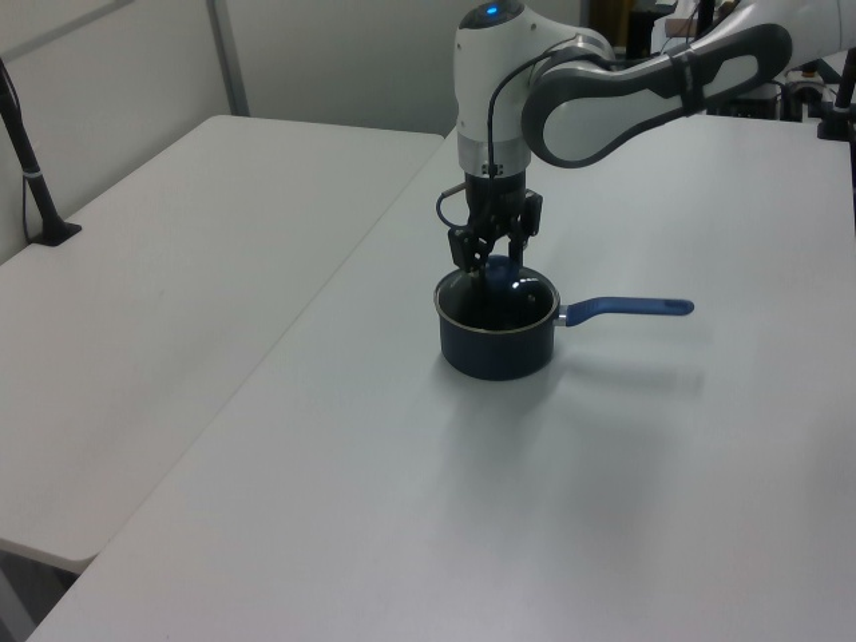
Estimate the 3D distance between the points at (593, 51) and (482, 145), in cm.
15.6
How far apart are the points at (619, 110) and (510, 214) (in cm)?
25.5
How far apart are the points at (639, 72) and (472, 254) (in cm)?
34.2
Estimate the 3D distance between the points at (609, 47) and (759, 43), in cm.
16.9
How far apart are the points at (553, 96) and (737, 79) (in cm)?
17.5
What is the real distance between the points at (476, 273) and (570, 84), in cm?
32.1
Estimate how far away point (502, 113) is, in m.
0.893
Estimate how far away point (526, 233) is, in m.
1.076
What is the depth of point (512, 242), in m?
1.086
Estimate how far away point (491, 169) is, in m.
0.926
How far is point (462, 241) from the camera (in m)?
0.994
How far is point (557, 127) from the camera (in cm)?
79.9
